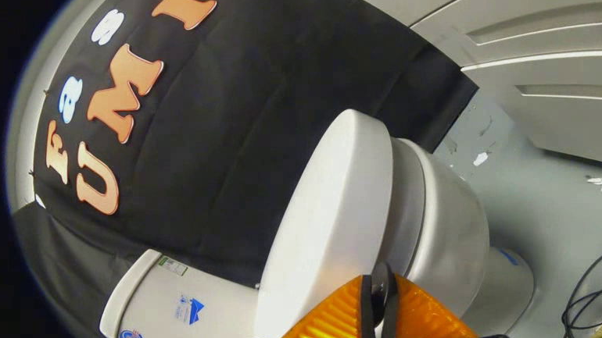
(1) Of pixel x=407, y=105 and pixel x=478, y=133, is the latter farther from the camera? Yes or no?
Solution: No.
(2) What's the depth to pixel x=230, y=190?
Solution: The depth of pixel x=230, y=190 is 107.7 centimetres.
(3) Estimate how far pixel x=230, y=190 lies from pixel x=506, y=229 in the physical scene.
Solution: Between pixel x=506, y=229 and pixel x=230, y=190, the distance is 101.3 centimetres.
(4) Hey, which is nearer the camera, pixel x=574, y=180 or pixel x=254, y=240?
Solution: Measured from the camera, the closer of pixel x=574, y=180 and pixel x=254, y=240 is pixel x=574, y=180.
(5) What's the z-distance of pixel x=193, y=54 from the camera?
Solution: The distance between the lens and pixel x=193, y=54 is 88.3 centimetres.
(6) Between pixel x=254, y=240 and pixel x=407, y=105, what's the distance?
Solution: A string stretched from pixel x=254, y=240 to pixel x=407, y=105 would measure 98.7 centimetres.
